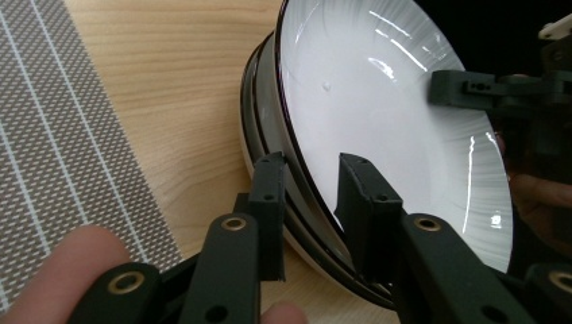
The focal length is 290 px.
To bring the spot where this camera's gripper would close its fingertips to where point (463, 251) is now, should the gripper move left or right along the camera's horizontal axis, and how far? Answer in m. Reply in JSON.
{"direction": "right", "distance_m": 0.025}

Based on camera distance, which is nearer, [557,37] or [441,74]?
[441,74]

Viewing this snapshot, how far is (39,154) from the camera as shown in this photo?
0.352 feet

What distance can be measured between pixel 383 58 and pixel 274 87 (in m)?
0.12

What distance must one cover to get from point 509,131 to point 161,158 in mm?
234

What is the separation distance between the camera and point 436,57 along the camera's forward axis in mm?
211

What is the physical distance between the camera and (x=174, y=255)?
11.7 centimetres

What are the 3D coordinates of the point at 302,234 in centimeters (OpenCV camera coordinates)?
(0.6, 2.5, 10.2)

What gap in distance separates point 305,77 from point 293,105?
0.081 feet

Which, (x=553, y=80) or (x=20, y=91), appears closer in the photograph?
(x=20, y=91)

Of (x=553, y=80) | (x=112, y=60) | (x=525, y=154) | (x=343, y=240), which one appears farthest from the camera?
(x=525, y=154)

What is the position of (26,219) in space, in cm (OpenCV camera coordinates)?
(-8.7, 1.9, 9.7)

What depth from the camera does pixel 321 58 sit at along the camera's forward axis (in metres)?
0.17

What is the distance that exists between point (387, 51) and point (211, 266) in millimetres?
191

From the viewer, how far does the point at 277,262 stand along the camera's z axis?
0.07 meters

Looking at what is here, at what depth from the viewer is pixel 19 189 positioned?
100mm

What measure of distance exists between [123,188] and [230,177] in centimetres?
4.9

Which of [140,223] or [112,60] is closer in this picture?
[140,223]

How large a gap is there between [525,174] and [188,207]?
230mm

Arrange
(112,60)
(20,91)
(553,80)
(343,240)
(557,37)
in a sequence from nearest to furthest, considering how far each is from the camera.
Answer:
(343,240)
(20,91)
(112,60)
(553,80)
(557,37)

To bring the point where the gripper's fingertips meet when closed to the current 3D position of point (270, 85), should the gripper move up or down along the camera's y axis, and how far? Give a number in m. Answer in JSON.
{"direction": "up", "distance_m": 0.035}

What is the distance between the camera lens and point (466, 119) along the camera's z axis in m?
0.20

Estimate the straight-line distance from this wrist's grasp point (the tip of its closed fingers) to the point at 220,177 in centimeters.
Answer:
5.3

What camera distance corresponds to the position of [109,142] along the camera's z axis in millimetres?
123

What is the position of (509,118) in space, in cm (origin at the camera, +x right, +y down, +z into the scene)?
(15.7, -3.1, 20.4)

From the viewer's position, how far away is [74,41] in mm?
135

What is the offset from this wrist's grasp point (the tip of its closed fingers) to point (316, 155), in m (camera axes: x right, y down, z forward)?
(0.005, -0.010, 0.026)
